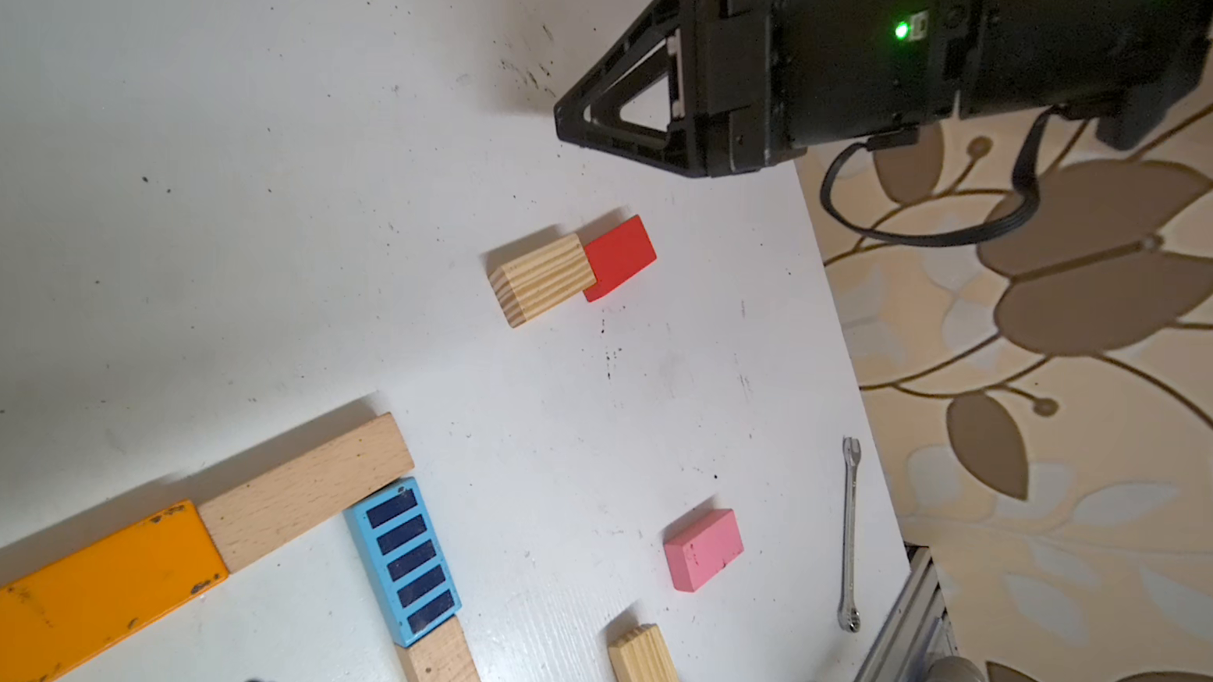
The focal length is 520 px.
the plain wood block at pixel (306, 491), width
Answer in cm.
roughly 2.4 centimeters
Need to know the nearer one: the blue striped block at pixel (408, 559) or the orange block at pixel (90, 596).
the orange block
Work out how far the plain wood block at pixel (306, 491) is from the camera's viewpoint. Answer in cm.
roughly 19.2 centimeters
